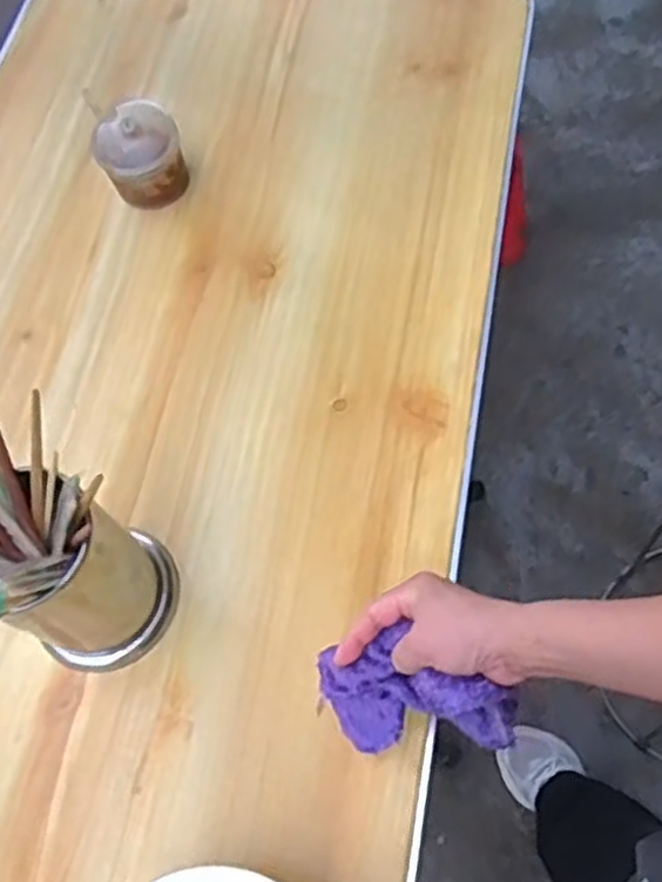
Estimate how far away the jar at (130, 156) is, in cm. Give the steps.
Opposite edges: (137, 97), (137, 208)
Real size ≈ 10.9 cm
Apparent size = 208 - 97 = 111 px
Focal length ≈ 860 px
Depth = focal length * real size / apparent size = 860 * 10.9 / 111 = 84.5 cm
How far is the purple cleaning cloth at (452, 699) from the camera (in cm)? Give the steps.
Opposite edges: (319, 689), (513, 690)
Real size ≈ 12.9 cm
Apparent size = sqrt((513 - 319)^2 + (690 - 689)^2) = 194 px
Depth = focal length * real size / apparent size = 860 * 12.9 / 194 = 57.2 cm
